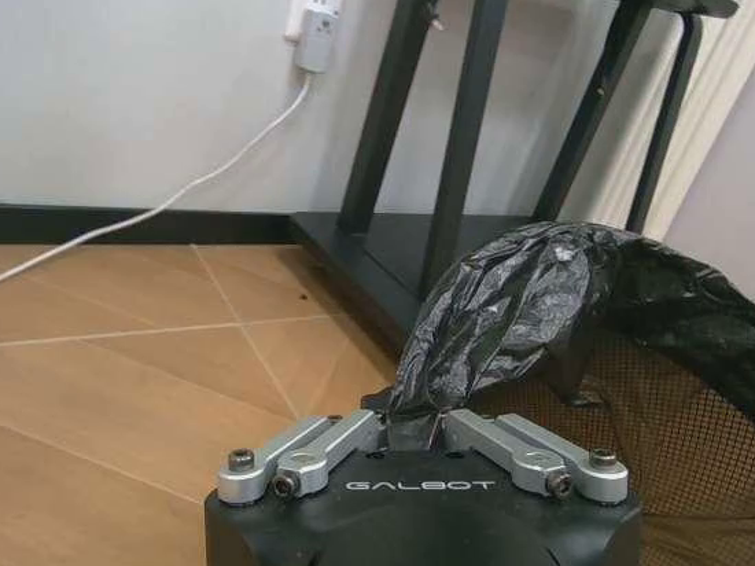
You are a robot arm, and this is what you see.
1. Not the length, the width: how wide is the white plug at (320, 24)?
About 0.051 metres.
2. What's the span of the white plug at (320, 24) along its longest direction?
About 0.089 metres.
3. Estimate the camera's range to the white plug at (320, 24).
About 0.796 metres.
